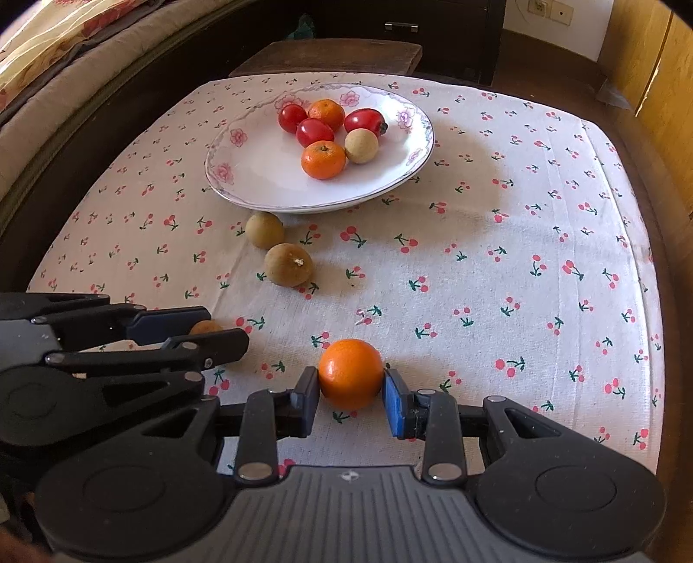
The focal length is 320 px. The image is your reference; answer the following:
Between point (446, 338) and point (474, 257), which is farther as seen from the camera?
point (474, 257)

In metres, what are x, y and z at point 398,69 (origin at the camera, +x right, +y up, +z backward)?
(0.064, 0.303, -0.341)

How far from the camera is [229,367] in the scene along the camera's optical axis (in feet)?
0.604

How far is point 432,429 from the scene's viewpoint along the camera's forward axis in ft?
0.244

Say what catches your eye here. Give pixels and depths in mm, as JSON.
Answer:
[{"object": "counter", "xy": [542, 225], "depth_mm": 206}]

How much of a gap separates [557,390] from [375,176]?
19.7 cm

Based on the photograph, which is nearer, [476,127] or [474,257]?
[474,257]

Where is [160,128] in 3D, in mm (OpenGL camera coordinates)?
(-245, 224, -323)

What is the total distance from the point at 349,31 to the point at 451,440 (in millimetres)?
1021

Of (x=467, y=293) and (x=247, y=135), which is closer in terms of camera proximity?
(x=467, y=293)

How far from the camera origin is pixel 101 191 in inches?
10.81

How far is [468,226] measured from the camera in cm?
21.4

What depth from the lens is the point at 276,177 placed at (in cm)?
24.5

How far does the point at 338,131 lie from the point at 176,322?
0.695ft

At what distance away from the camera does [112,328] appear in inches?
5.40

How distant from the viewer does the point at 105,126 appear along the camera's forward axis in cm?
29.8

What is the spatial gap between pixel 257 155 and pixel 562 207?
10.48 inches

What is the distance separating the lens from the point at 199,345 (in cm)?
14.2
